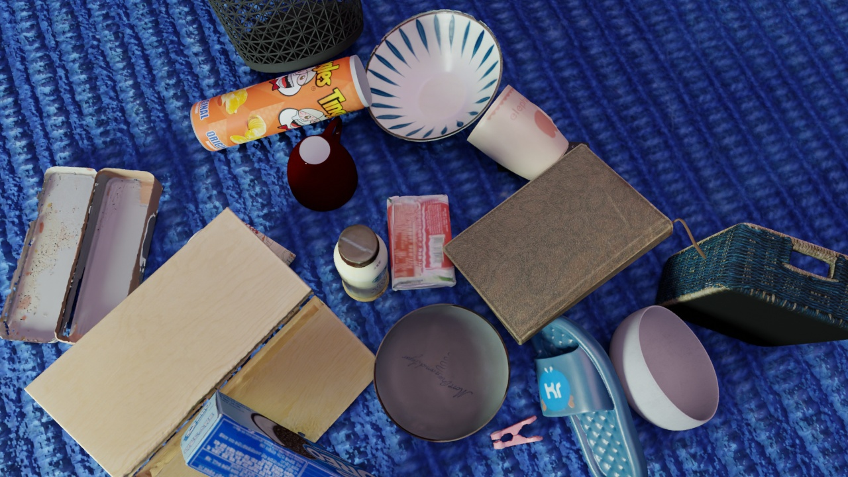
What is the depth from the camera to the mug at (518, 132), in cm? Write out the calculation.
Opposite edges: (486, 111), (554, 162)
Real span parallel to the image plane ~ 10.6 cm
Apparent span = sqrt((554 - 486)**2 + (162 - 111)**2) = 85 px
Focal length ~ 610 px
Depth = focal length * real span / apparent span = 610 * 10.6 / 85 = 76.1 cm
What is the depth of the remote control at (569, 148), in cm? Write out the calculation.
Opposite edges: (497, 169), (587, 142)
Real span parallel to the image plane ~ 12.2 cm
Apparent span = sqrt((587 - 497)**2 + (169 - 142)**2) = 94 px
Depth = focal length * real span / apparent span = 610 * 12.2 / 94 = 79.2 cm
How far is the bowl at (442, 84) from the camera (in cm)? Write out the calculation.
Opposite edges: (366, 75), (501, 75)
Real span parallel to the image plane ~ 17.1 cm
Apparent span = 501 - 366 = 135 px
Depth = focal length * real span / apparent span = 610 * 17.1 / 135 = 77.3 cm
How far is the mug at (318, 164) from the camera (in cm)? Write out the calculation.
Opposite edges: (333, 118), (333, 210)
Real span parallel to the image plane ~ 11.1 cm
Apparent span = 210 - 118 = 92 px
Depth = focal length * real span / apparent span = 610 * 11.1 / 92 = 73.6 cm
